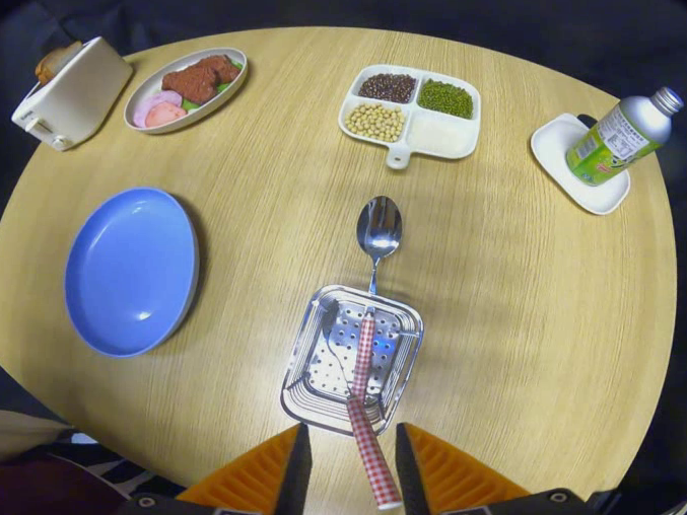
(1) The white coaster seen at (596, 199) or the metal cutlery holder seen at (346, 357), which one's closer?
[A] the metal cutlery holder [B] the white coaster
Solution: [A] the metal cutlery holder
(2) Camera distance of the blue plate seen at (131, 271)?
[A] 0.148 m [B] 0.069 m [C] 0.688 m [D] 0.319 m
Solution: [D] 0.319 m
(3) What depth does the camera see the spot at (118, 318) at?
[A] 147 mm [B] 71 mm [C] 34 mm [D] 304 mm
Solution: [D] 304 mm
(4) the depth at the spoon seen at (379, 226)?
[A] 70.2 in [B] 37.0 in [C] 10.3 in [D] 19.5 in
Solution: [C] 10.3 in
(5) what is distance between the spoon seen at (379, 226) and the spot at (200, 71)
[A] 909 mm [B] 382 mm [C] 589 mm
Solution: [B] 382 mm
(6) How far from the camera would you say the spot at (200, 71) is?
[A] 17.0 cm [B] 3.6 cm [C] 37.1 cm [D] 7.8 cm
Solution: [C] 37.1 cm
